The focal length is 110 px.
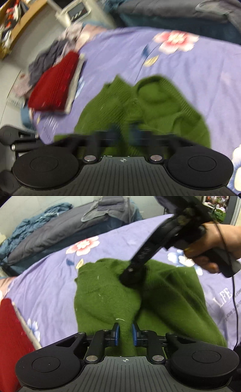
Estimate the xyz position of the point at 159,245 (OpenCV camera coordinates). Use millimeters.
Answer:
(43, -64, 118)

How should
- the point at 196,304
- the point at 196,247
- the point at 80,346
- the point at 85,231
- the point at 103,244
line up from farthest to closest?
the point at 85,231
the point at 103,244
the point at 196,304
the point at 196,247
the point at 80,346

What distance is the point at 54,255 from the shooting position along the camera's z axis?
1.423 feet

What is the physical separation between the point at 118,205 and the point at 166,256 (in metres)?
0.57

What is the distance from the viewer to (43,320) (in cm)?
27.4

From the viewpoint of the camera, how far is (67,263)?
1.252 ft

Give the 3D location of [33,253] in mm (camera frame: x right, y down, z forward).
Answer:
(-806, -403, 702)

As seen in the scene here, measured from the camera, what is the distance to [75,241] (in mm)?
700

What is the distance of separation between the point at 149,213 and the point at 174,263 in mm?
1198

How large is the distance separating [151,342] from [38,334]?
1.098 feet

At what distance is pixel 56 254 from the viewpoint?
0.43 meters

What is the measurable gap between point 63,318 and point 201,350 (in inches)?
12.11

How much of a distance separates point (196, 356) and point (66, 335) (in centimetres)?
28.2

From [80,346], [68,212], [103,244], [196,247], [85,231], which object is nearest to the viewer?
[80,346]

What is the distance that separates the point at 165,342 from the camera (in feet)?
0.28

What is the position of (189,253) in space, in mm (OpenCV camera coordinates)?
(93, -65, 129)

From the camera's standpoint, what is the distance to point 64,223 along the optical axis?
616 millimetres

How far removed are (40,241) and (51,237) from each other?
12.7cm

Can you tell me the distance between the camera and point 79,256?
0.40 m

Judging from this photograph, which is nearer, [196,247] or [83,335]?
[83,335]

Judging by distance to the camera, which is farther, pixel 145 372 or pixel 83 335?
pixel 83 335

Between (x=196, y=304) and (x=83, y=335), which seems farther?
(x=196, y=304)

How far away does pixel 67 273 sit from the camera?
1.161 feet
